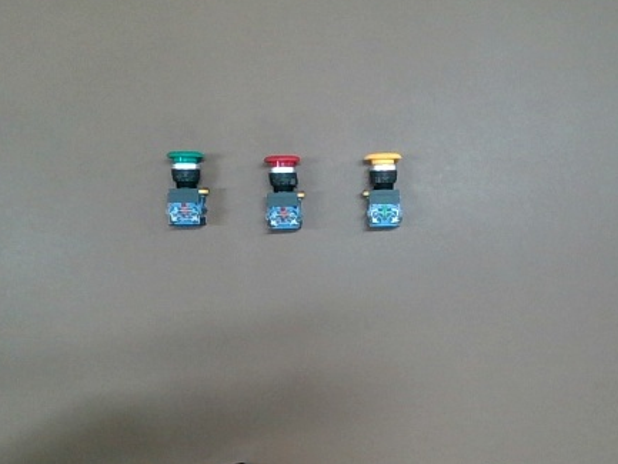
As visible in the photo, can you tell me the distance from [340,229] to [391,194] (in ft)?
0.236

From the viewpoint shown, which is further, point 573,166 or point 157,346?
point 157,346

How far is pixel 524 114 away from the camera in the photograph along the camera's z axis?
59.4 centimetres

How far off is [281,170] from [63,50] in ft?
0.908

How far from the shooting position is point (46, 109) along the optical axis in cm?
64.2

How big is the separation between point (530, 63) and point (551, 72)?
0.025 m

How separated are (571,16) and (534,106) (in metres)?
0.102

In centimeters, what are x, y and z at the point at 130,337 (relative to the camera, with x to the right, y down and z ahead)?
(-20.1, 12.0, 63.4)

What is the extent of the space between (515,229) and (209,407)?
0.399 m

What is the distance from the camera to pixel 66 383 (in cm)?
64.1

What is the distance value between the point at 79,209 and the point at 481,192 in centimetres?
44.6

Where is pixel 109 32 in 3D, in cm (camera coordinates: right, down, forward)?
(-21.5, -21.5, 63.6)

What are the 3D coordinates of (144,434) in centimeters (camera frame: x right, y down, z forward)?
(-18.8, 23.3, 63.3)

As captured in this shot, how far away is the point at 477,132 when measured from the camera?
1.963ft

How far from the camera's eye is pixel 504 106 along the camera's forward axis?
59.6cm

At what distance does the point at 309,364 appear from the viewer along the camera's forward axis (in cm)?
61.5

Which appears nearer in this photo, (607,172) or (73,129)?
(607,172)

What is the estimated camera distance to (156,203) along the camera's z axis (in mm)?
631

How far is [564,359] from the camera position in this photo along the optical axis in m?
0.588

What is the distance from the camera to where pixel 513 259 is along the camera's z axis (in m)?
0.594
